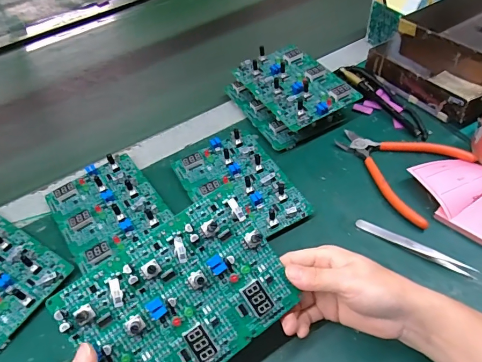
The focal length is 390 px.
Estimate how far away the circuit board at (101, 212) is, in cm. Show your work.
Edges: (61, 234), (149, 182)
True size across the line of sight ≈ 11.2 cm
Size in pixels = sqrt((149 - 61)^2 + (234 - 182)^2) = 102 px
Distance = focal length * true size / size in pixels = 390 * 11.2 / 102 = 42.8 cm
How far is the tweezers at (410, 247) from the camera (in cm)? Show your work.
Edges: (357, 219), (476, 272)
True size across the line of sight ≈ 12.7 cm
Size in pixels = sqrt((476 - 357)^2 + (272 - 219)^2) = 130 px
Distance = focal length * true size / size in pixels = 390 * 12.7 / 130 = 38.1 cm
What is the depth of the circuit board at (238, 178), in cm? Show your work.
Edges: (209, 139), (282, 230)
True size across the line of sight ≈ 13.1 cm
Size in pixels = sqrt((282 - 209)^2 + (230 - 139)^2) = 117 px
Distance = focal length * true size / size in pixels = 390 * 13.1 / 117 = 43.7 cm
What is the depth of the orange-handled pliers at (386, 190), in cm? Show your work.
Edges: (335, 141), (476, 161)
True size across the line of sight ≈ 16.5 cm
Size in pixels = sqrt((476 - 335)^2 + (161 - 141)^2) = 142 px
Distance = focal length * true size / size in pixels = 390 * 16.5 / 142 = 45.3 cm
